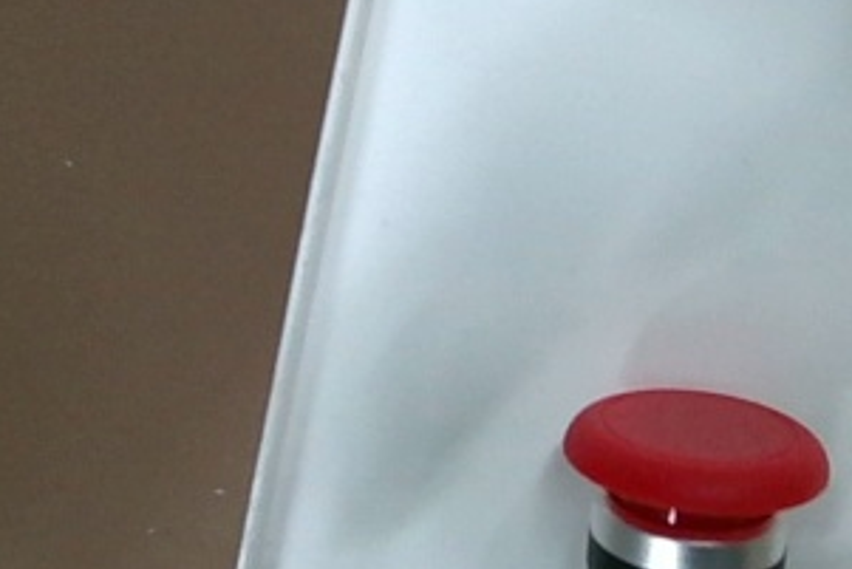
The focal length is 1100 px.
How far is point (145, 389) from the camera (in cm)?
33.6
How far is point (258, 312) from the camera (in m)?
0.333
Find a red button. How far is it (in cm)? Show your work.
Location: (697, 465)
Opposite edges: (566, 456), (826, 472)
Size in the image = sqrt((826 - 566)**2 + (472 - 456)**2) = 260 px
Actual size ~ 3.7 cm
Distance from the camera = focal length * actual size / size in the image = 1100 * 3.7 / 260 = 15.7 cm
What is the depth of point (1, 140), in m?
0.325
